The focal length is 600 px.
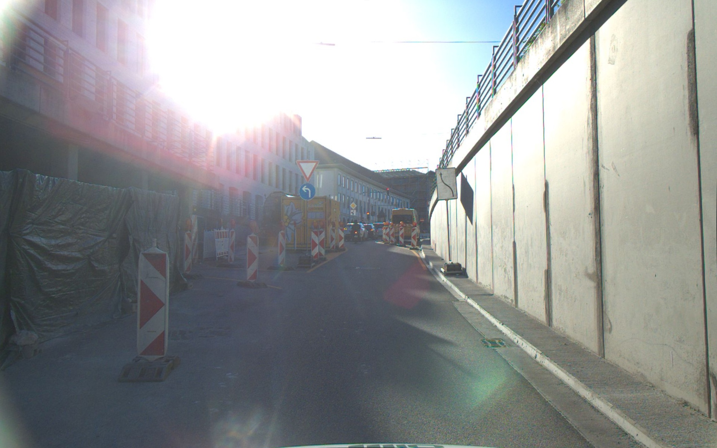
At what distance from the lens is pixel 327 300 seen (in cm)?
1179

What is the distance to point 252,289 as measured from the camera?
13785 millimetres

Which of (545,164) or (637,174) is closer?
(637,174)

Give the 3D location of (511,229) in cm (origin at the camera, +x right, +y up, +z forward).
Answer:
(266, -15, 1091)

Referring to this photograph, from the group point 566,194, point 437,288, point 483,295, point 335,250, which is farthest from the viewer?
point 335,250

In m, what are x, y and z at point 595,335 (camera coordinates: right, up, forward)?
(2.64, -1.25, 6.88)

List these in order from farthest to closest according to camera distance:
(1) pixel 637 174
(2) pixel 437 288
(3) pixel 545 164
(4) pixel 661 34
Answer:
(2) pixel 437 288 > (3) pixel 545 164 > (1) pixel 637 174 > (4) pixel 661 34

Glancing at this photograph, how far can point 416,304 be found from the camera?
11.3 meters

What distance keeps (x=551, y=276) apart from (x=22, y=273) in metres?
6.70

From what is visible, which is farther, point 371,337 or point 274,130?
point 274,130

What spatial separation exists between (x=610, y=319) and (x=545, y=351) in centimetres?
84

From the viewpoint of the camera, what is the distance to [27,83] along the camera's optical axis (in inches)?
408

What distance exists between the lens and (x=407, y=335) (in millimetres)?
8330

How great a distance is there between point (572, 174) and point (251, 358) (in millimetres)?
4456

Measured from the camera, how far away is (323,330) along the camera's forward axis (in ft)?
28.3

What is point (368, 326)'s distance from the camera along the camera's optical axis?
29.4 ft

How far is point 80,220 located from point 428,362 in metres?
5.15

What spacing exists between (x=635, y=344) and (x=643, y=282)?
0.64 meters

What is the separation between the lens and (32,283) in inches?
281

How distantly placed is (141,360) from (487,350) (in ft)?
13.1

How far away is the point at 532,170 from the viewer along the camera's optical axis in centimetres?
943

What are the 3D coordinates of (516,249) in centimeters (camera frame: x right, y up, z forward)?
(266, -48, 1055)

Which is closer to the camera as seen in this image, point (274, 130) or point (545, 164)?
point (545, 164)
